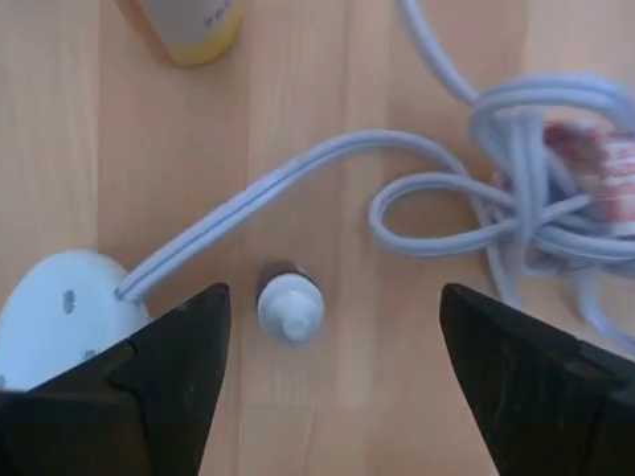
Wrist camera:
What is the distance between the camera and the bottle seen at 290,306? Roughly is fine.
0.10 m.
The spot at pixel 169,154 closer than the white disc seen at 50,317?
No.
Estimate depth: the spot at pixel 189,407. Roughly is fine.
0.09 m.
